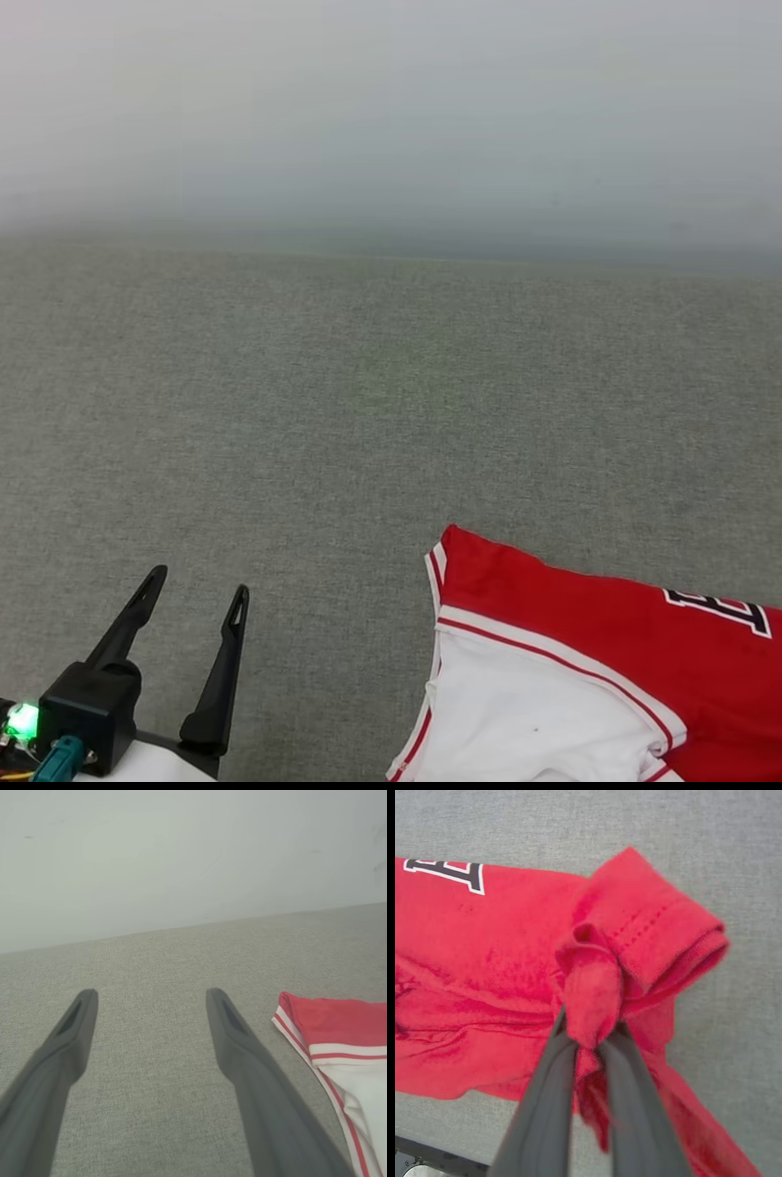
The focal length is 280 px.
measured depth of the spot at pixel (18, 955): 42.5 cm
measured depth of the spot at pixel (5, 1001): 30.8 cm
measured depth of the spot at pixel (117, 1176): 17.0 cm
measured depth of the spot at pixel (224, 852): 63.8 cm
measured depth of the spot at pixel (150, 882): 62.7 cm
measured depth of the spot at pixel (40, 888): 56.9 cm
